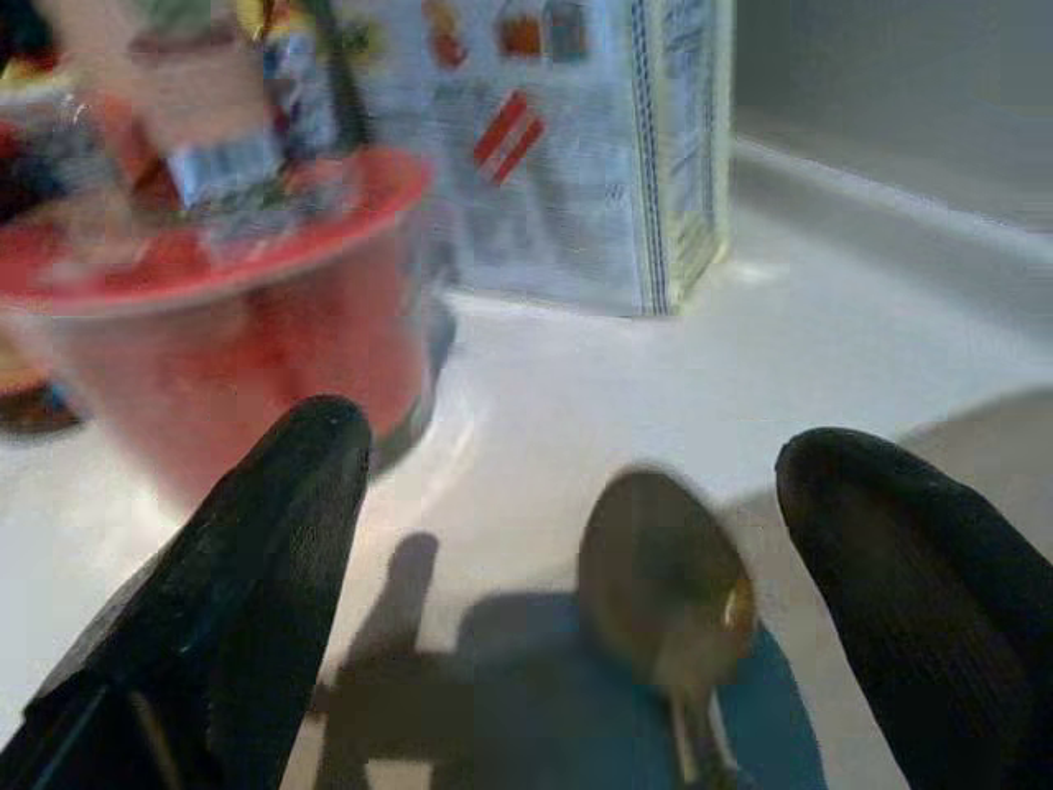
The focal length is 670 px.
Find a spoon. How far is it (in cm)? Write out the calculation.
Pixel: (667, 601)
Opposite edges: (629, 664), (752, 590)
Size in the image = √((752 − 629)² + (664 − 590)²) = 144 px
Real size ≈ 3.4 cm
Distance from the camera = focal length × real size ÷ size in the image = 670 × 3.4 ÷ 144 = 15.8 cm
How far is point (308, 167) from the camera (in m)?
0.22
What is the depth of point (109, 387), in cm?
17.0
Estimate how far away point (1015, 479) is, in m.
0.18
